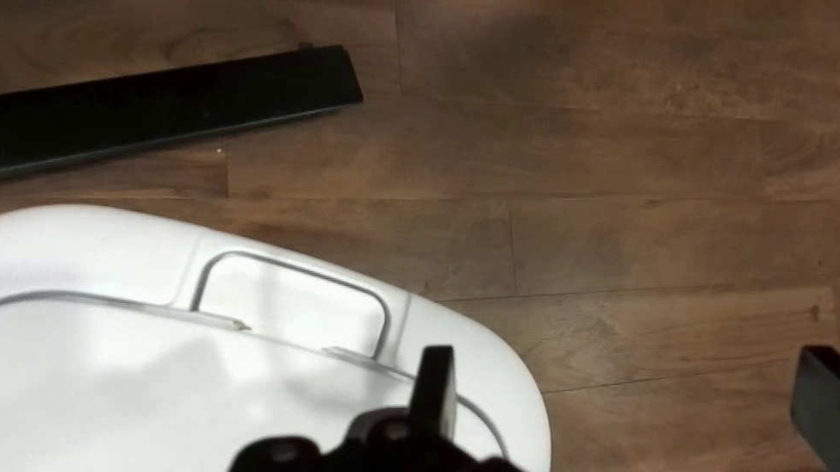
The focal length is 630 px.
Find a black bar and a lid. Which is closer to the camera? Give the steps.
Black bar: at (153, 112), depth ≈ 72.6 cm
Lid: at (129, 401), depth ≈ 26.3 cm
Depths: 26.3 < 72.6
Closer: lid
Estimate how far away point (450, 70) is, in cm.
95.3
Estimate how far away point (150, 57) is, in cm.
80.9
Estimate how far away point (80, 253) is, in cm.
26.7
